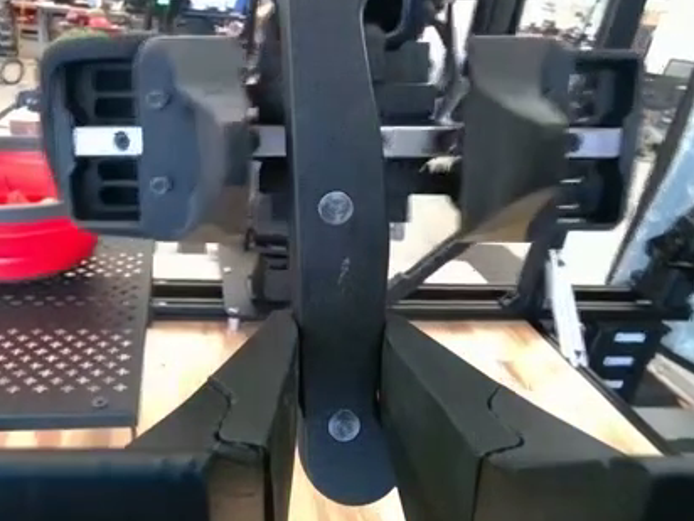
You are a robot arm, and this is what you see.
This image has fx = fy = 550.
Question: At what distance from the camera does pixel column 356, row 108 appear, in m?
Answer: I'd say 0.097 m.

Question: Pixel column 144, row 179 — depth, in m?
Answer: It's roughly 0.157 m from the lens.

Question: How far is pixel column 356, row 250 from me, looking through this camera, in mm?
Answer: Around 99 mm.

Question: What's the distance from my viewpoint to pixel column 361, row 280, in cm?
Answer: 9.9 cm.

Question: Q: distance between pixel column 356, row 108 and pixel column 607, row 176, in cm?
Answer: Approximately 12.5 cm.

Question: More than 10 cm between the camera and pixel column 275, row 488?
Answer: Nope

